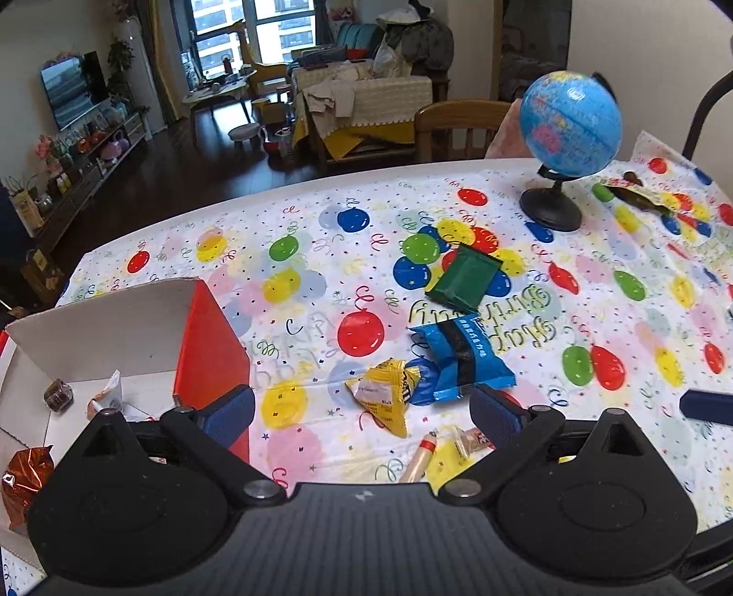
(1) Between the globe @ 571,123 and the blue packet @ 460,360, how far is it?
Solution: 0.284 metres
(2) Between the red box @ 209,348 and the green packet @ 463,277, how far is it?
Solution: 0.247 metres
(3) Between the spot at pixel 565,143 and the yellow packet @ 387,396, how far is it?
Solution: 0.326 metres
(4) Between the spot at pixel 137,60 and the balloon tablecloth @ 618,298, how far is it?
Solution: 4.824 metres
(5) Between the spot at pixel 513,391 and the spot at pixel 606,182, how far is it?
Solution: 0.454 metres
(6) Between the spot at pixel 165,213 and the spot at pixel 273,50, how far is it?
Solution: 3.152 metres
